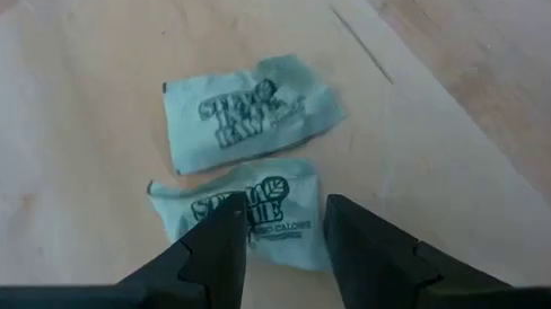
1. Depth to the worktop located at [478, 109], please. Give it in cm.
Its depth is about 11.3 centimetres.
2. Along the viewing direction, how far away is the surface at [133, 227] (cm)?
Around 11.9 centimetres.
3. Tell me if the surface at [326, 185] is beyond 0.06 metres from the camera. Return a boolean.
true
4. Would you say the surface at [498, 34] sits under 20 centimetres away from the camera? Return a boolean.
true
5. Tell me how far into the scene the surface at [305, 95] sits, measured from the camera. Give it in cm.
Its depth is about 11.7 centimetres.
